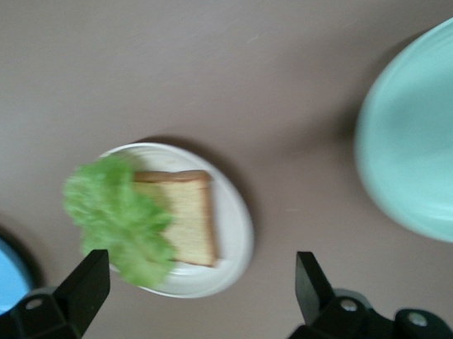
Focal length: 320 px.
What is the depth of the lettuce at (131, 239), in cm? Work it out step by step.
True size ≈ 15.7 cm
Edge pixels: (76, 171), (164, 279)
Size in pixels = √((164 - 76)² + (279 - 171)²) = 139 px
Distance = focal length · true size / size in pixels = 320 · 15.7 / 139 = 36.1 cm
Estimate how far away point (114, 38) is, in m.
0.31
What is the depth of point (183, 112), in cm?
32.2
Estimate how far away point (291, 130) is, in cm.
30.2
